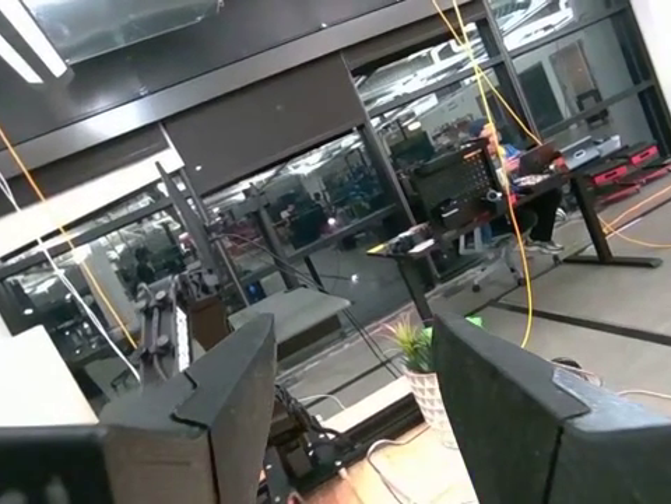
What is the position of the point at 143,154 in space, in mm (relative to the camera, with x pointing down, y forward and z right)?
(-741, 3380, -1468)

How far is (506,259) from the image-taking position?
173.83 inches

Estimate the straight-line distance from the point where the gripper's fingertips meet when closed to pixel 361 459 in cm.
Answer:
75.2

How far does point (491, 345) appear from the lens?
86mm

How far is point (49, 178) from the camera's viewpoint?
10.575 feet

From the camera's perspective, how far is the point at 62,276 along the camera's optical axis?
3.317 meters

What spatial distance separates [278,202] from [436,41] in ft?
6.875

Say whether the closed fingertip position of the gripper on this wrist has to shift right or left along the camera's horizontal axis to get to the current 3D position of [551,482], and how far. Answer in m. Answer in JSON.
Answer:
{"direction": "right", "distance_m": 0.024}

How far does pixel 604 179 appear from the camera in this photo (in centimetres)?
443.9

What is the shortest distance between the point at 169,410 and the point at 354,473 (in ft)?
2.527

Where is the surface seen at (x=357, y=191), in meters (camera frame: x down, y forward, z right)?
(-0.527, 3.945, 0.183)

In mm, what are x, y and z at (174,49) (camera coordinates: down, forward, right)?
(-1529, 3359, -1224)

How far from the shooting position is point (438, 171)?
9.383 ft

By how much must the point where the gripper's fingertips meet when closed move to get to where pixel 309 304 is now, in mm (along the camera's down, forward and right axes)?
(148, 1334, -90)

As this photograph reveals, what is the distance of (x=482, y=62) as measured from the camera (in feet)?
14.478

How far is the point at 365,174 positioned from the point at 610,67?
3.068 meters

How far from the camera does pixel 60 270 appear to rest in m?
3.345

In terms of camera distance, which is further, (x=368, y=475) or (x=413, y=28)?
(x=413, y=28)

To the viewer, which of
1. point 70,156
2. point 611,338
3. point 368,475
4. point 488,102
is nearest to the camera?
point 368,475

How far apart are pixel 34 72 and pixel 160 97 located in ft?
3.825

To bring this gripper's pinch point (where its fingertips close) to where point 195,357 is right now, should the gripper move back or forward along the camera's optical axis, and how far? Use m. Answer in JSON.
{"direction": "forward", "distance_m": 0.309}

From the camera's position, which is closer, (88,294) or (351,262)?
(88,294)

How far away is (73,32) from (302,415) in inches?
120.72

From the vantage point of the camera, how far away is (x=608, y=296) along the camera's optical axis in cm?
320.2

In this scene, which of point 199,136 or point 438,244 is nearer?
point 438,244

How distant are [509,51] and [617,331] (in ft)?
9.918

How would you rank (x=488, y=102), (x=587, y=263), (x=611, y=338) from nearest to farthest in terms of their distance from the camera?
(x=611, y=338) < (x=587, y=263) < (x=488, y=102)
